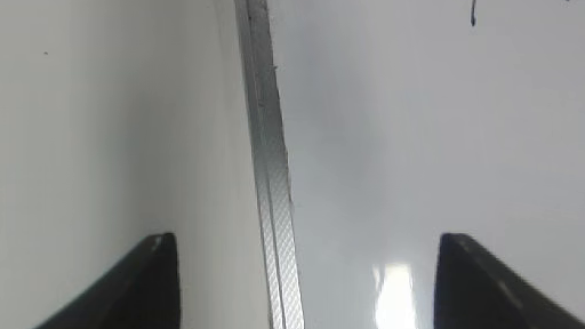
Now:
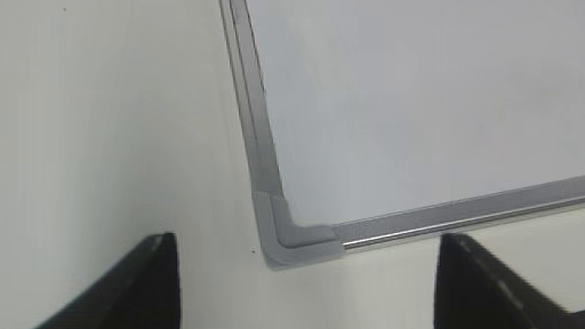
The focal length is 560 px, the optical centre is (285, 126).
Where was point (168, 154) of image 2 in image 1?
hidden
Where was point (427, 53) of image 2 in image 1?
[497, 172]
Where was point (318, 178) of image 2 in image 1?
[346, 323]
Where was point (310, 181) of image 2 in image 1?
[337, 325]
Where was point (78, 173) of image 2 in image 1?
[69, 285]
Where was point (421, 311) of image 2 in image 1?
out of view
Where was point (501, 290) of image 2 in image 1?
on the gripper
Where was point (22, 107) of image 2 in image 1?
[0, 194]
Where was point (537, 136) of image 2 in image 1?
out of view
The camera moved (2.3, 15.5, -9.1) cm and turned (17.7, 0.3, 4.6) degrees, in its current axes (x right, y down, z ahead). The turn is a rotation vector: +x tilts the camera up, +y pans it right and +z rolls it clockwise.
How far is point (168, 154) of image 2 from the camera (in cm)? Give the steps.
Same point in image 1: hidden, so can't triangulate
Depth ≈ 35.8 cm
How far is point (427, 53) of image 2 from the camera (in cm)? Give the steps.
Same point in image 1: (497, 172)
Lens distortion: small
With the camera's turn undone = (497, 172) rotated by (-17.7, -0.3, -4.6) degrees = (519, 337)
Parallax in y = 337 - 53 = 284 px
Pixels from centre = 337 - 126 = 211 px
Depth = (focal length · move down - pixels from centre · move ahead) / parallax = (560 · 15.5 - 211 · (-9.1)) / 284 = (8680 - (-1920.1)) / 284 = 10600.1 / 284 = 37.3 cm
